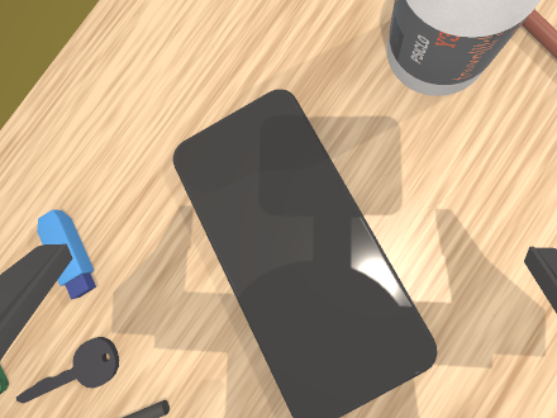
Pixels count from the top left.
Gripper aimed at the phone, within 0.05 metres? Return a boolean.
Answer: false
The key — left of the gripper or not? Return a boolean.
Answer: true
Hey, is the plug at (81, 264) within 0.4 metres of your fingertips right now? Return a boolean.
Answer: true
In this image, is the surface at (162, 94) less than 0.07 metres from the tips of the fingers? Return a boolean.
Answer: false
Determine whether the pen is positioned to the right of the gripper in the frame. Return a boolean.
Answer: true
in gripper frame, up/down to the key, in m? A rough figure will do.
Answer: down 0.12
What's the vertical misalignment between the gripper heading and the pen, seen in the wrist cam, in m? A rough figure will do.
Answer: up 0.03
